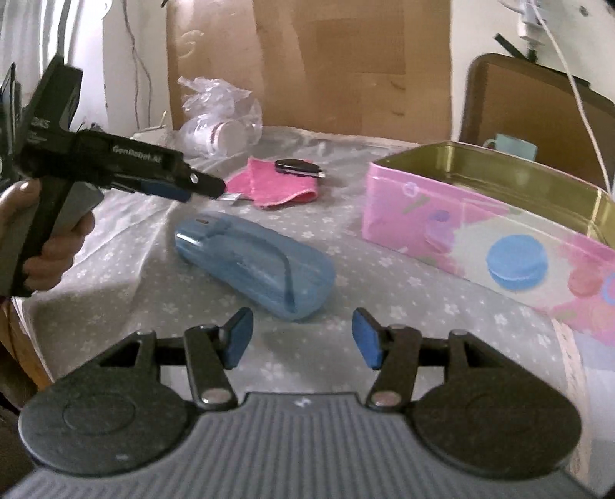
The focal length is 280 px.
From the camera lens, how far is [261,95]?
59.4cm

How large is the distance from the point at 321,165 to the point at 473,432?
0.490 m

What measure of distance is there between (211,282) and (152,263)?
6.7 centimetres

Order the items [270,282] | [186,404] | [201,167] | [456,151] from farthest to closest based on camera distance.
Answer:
[201,167]
[456,151]
[270,282]
[186,404]

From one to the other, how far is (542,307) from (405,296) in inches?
4.54

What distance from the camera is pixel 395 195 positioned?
0.220 meters

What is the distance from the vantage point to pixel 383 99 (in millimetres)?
490

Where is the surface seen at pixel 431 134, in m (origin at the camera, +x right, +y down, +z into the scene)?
(0.252, -0.215, 0.483)

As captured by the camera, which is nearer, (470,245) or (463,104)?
(470,245)

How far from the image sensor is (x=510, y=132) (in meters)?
0.379

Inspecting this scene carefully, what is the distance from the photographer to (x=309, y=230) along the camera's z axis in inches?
10.76

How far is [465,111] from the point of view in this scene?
0.420 meters

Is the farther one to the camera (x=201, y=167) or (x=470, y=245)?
(x=201, y=167)

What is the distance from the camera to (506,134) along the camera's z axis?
0.385m

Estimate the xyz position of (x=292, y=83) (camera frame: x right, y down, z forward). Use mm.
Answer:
(-18, -350, 547)

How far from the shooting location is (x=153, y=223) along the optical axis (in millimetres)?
297

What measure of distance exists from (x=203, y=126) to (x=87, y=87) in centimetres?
57.6

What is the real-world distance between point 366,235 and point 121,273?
22.5 cm

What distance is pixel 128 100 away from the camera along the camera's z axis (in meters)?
0.718

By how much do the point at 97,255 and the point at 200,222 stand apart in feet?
0.456

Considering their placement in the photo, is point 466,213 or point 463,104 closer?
point 466,213

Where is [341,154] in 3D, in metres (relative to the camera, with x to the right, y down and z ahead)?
(0.081, -0.181, 0.546)

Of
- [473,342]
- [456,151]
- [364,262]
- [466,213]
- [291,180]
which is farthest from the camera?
[456,151]
